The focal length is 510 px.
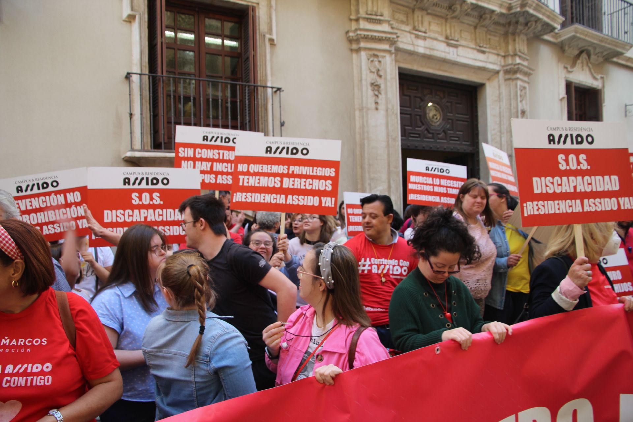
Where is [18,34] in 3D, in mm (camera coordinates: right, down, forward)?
(-3898, -2313, 6676)

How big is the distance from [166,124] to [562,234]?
6.15 metres

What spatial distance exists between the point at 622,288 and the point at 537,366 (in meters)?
1.84

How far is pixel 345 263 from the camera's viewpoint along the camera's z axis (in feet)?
7.77

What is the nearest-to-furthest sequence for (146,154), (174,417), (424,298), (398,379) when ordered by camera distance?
1. (174,417)
2. (398,379)
3. (424,298)
4. (146,154)

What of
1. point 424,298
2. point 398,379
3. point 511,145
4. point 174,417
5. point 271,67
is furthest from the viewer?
point 511,145

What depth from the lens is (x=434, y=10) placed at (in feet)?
33.7

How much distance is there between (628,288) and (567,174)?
4.86 feet

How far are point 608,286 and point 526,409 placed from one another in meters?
1.07

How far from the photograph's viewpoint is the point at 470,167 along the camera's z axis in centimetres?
1152

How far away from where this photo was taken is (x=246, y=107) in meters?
8.23

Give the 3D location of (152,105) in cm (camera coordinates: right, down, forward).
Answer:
(-248, -160, 773)

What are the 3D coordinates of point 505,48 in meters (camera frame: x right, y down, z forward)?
(4.29, -3.68, 11.57)

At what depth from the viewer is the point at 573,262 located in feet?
9.26

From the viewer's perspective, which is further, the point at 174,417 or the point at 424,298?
the point at 424,298

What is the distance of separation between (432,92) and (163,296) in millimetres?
9366

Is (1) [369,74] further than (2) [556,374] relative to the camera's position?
Yes

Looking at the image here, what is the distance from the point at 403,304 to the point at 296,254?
2.80 metres

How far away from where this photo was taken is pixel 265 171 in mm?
4246

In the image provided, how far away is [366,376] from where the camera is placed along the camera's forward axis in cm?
203

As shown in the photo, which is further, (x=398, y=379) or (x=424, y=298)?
(x=424, y=298)

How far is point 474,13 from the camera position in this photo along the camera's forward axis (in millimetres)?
10766

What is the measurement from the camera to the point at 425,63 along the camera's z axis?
407 inches
